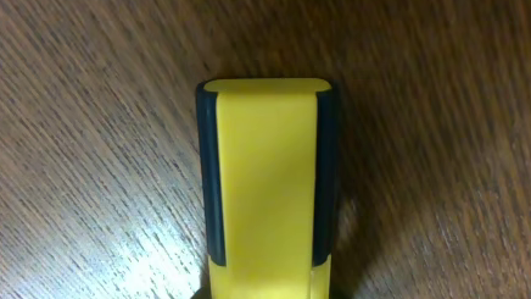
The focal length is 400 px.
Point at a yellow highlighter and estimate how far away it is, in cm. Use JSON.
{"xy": [268, 117], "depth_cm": 6.5}
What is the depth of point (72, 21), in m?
0.07
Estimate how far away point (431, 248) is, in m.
0.09
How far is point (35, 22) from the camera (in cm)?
7.3
